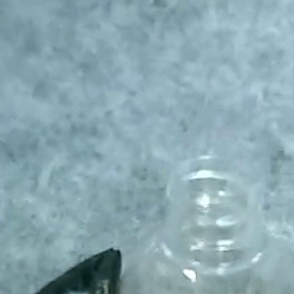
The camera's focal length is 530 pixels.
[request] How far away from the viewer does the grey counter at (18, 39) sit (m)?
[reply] Approx. 0.118 m.
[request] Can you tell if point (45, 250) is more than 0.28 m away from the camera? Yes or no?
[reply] No.
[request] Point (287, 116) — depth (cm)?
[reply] Approx. 12.0 cm.
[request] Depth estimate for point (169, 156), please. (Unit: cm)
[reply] Approx. 12.7 cm.
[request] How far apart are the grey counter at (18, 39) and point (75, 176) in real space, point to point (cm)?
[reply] Approx. 3.5 cm.
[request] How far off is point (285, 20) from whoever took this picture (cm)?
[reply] Approx. 11.1 cm.
